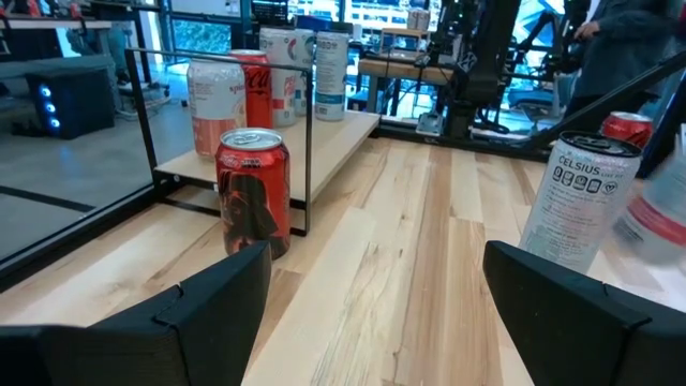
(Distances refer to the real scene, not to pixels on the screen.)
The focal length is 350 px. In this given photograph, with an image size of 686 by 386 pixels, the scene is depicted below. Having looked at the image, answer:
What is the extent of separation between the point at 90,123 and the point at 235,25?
159.0cm

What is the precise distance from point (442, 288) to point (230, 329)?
0.28m

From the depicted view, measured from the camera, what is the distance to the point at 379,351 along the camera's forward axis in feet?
0.85

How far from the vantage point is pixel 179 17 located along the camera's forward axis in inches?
136.29

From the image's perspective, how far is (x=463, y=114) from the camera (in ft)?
2.25

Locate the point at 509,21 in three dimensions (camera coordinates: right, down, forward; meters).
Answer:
(0.278, -0.294, 0.584)

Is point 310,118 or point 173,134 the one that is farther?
point 173,134

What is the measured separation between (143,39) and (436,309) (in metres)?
4.19

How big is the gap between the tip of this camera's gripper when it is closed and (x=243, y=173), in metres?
0.20

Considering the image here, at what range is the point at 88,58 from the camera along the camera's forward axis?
3.08 metres

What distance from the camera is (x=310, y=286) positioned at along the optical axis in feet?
1.03

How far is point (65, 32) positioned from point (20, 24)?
59.1 cm

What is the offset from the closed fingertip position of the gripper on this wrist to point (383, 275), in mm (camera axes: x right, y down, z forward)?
(26, 59, 227)

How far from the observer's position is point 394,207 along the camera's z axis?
0.46 meters

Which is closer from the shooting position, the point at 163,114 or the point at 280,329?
the point at 280,329

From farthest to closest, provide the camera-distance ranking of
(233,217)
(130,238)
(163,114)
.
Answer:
(163,114)
(130,238)
(233,217)

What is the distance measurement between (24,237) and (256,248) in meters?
2.15

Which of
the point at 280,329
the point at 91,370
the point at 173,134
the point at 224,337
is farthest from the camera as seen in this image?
the point at 173,134

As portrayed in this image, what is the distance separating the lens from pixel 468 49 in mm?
627

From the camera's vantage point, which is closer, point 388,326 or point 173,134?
point 388,326

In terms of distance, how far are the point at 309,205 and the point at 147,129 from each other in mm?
214

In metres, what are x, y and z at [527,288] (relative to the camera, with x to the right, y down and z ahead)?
(0.045, 0.023, 0.085)

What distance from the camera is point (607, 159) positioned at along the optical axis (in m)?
0.24

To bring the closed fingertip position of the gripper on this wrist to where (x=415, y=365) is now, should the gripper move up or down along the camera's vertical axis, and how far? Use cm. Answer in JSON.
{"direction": "down", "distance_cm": 10.4}

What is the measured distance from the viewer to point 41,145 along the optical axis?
2.63 metres

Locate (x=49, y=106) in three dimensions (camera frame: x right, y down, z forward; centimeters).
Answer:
(-231.2, -68.7, 267.4)

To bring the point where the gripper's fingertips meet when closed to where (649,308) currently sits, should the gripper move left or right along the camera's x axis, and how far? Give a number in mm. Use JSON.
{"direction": "right", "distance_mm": 46}
